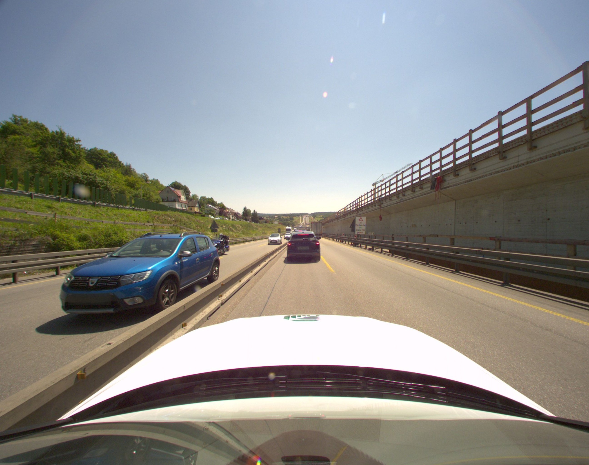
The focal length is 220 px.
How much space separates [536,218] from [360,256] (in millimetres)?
7527

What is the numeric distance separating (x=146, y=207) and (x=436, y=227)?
1372 inches

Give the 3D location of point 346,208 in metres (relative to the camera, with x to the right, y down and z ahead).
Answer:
(9.03, -4.16, 41.60)

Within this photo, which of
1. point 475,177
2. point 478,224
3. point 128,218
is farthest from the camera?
point 128,218

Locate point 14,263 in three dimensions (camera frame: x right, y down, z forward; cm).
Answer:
(-1118, 127, 868)

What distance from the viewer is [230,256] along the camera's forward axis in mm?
15096

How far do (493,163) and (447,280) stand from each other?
258 inches

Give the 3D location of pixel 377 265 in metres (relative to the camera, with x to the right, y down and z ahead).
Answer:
(3.55, 1.50, 9.89)

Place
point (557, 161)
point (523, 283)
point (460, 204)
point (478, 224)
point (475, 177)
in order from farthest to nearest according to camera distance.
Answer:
point (460, 204), point (478, 224), point (475, 177), point (557, 161), point (523, 283)

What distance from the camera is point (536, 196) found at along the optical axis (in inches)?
346

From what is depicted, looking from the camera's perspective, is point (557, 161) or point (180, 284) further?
point (557, 161)

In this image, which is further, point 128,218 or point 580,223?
point 128,218

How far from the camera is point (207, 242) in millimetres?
6770

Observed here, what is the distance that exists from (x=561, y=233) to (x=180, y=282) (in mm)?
12565

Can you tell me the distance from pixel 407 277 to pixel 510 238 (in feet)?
15.2

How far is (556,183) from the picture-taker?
26.6 ft

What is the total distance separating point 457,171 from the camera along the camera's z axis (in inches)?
461

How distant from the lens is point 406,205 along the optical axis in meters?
18.6

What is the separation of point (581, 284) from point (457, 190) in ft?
29.4

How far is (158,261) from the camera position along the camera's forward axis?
480cm

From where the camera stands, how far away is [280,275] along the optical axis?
769cm

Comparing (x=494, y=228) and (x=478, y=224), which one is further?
(x=478, y=224)

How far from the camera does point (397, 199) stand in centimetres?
1930
